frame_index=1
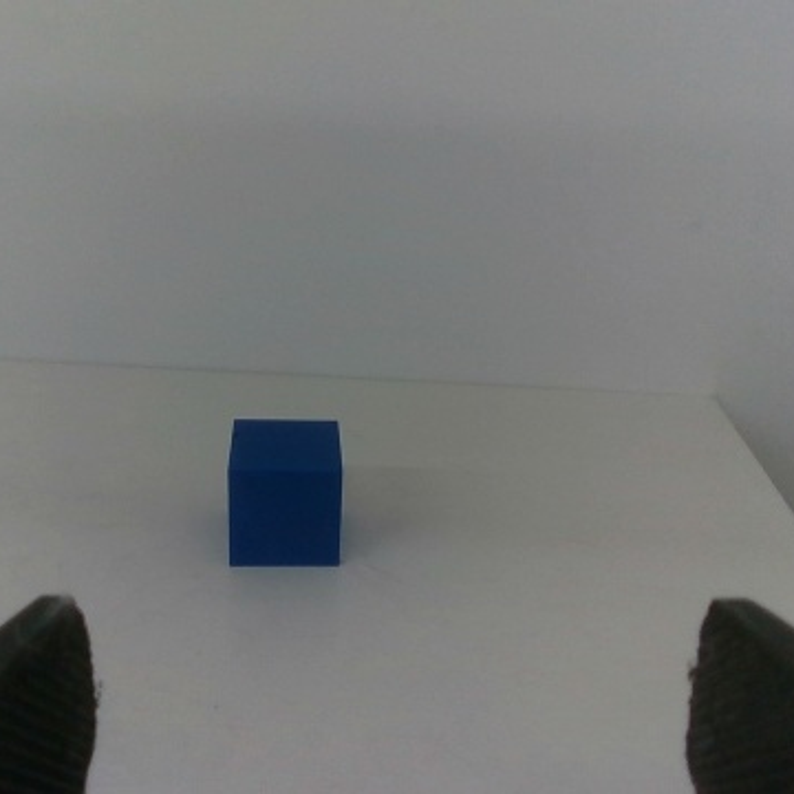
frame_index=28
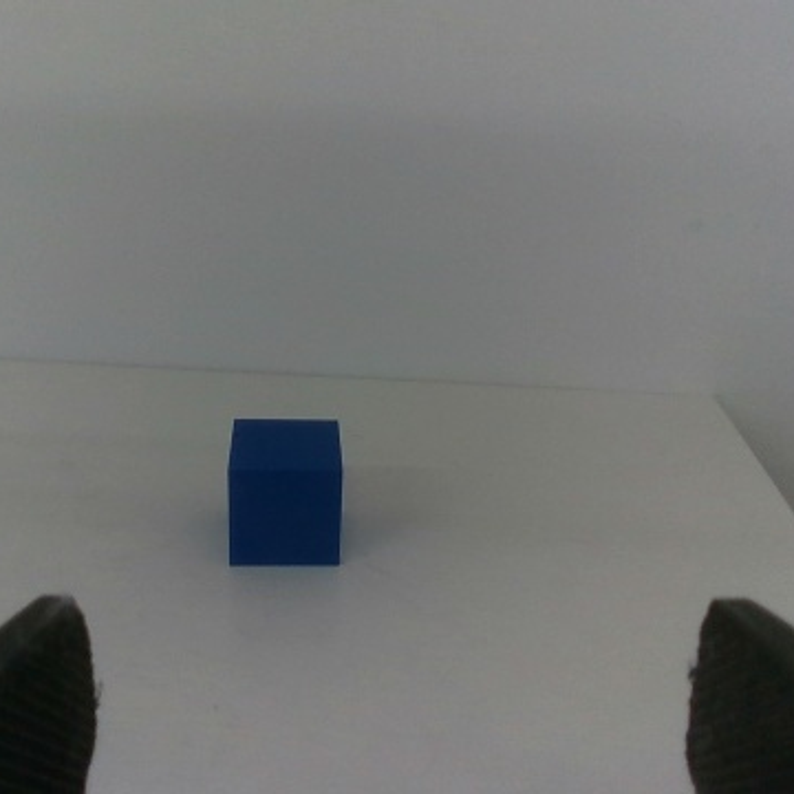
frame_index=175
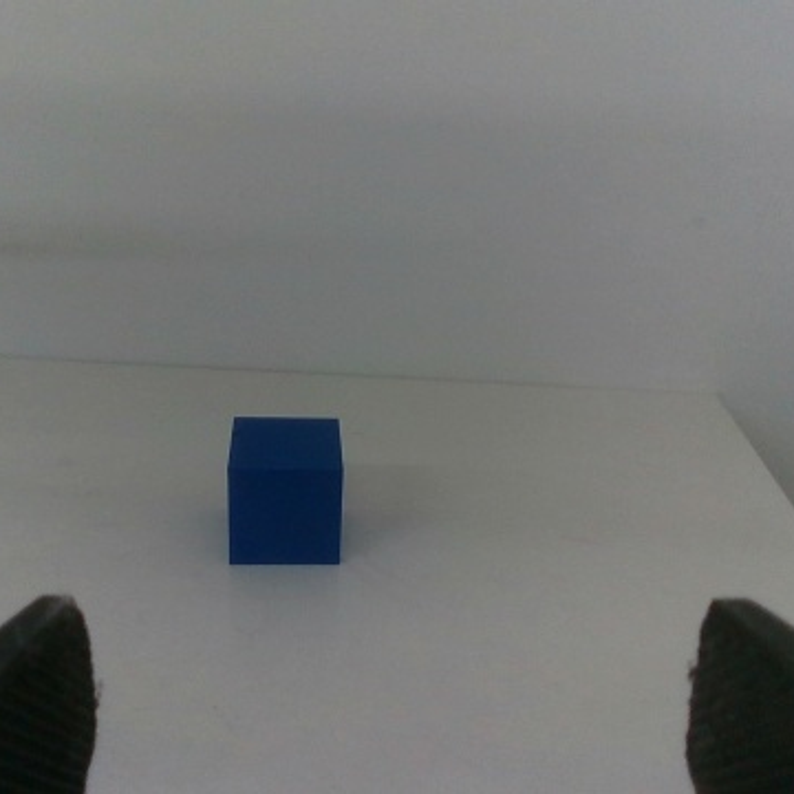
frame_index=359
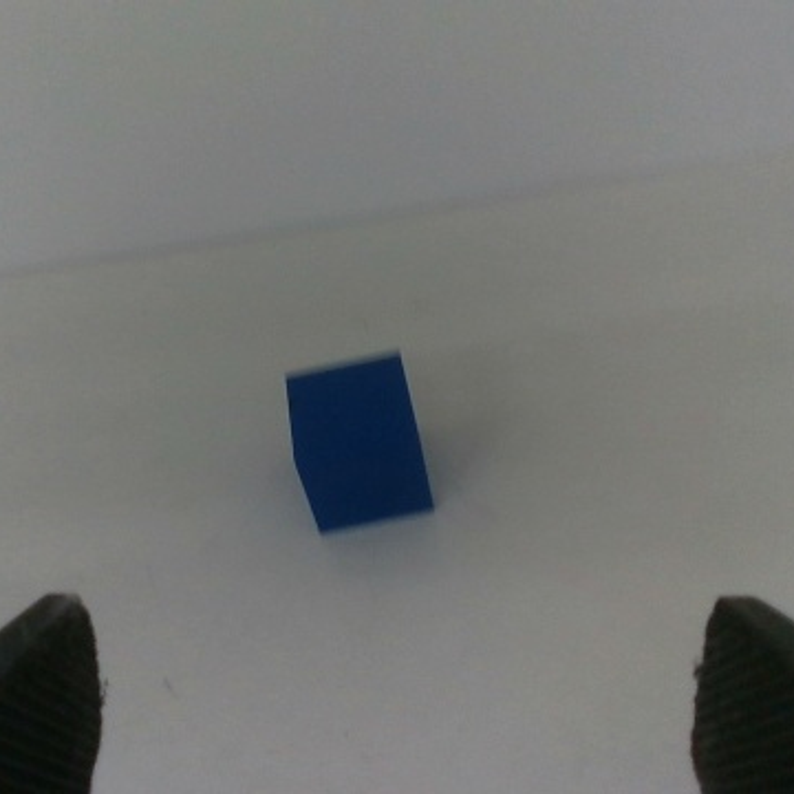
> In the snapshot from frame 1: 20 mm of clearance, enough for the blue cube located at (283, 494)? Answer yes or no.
No
